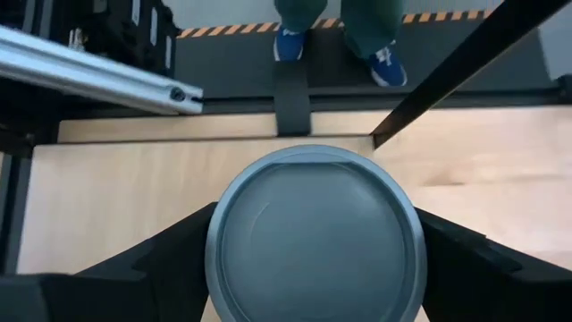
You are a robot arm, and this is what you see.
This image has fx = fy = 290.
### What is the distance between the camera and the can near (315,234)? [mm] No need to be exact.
Approx. 90 millimeters

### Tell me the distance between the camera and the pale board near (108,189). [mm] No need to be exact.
Approx. 162 millimeters

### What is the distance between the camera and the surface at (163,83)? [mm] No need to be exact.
Approx. 200 millimeters

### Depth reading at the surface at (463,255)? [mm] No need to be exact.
Approx. 71 millimeters

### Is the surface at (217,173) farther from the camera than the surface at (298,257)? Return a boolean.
True

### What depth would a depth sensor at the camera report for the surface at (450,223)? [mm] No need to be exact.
Approx. 86 millimeters

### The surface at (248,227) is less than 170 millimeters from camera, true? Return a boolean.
True

